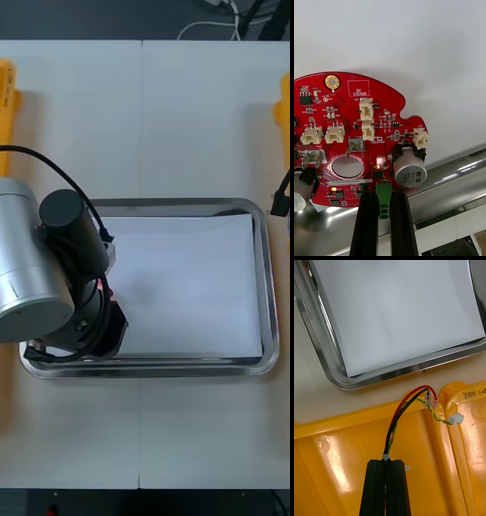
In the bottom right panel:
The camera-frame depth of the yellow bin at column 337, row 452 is 31 centimeters.
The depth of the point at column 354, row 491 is 33 centimeters.
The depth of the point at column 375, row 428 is 29 centimeters.
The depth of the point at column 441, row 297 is 22 centimeters.
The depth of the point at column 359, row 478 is 32 centimeters.
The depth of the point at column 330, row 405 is 29 centimeters.
